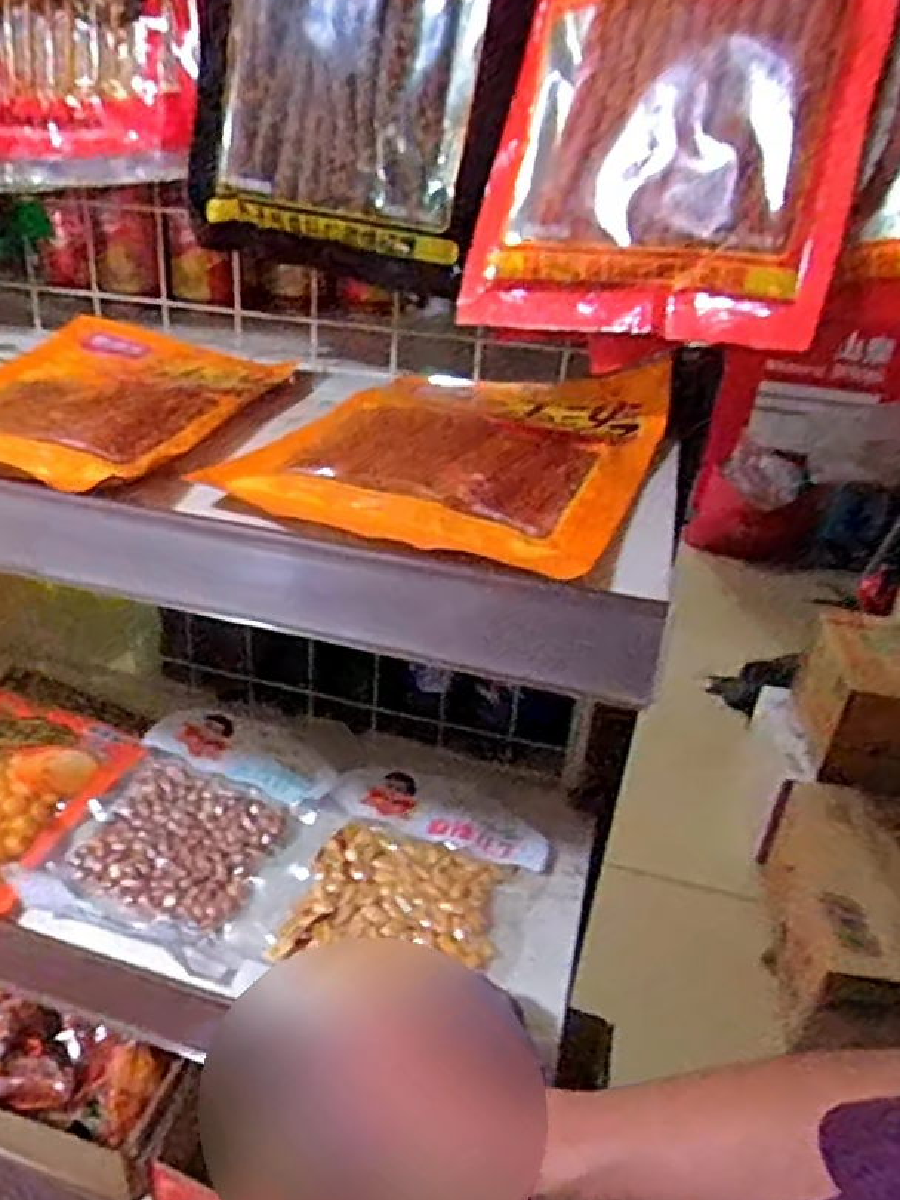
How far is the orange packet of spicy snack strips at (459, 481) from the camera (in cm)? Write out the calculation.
Edges: (192, 478), (665, 438)
Actual size ≈ 25.9 cm
Apparent size = √((665 - 192)² + (478 - 438)²) = 475 px
Focal length ≈ 900 px
Distance = focal length × actual size / apparent size = 900 × 25.9 / 475 = 49.1 cm
